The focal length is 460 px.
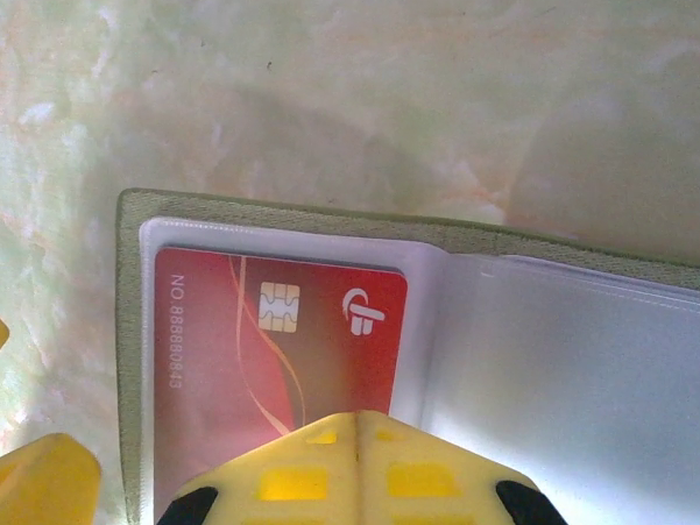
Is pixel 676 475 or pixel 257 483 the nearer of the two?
pixel 257 483

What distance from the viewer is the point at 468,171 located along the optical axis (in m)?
0.105

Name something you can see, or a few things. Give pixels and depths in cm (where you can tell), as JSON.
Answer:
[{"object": "red credit card", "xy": [228, 350], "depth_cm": 10.5}, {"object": "olive-green card holder", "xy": [131, 327]}]

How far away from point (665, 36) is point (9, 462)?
149mm

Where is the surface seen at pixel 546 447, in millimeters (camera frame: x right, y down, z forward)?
(42, 40, 97)

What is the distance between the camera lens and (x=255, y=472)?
0.227 feet

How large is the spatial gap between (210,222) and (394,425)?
0.057 metres

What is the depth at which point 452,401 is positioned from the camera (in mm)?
105

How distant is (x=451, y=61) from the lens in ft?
0.339

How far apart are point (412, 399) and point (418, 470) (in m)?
0.033

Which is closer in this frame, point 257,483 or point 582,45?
point 257,483

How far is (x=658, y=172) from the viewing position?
8.7 cm

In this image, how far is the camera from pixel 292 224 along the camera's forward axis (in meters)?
0.099

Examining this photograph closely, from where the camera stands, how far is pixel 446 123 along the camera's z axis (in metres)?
0.106

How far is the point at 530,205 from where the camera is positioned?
10.0 centimetres

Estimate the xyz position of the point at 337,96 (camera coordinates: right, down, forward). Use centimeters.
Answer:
(-0.3, -4.4, 12.0)
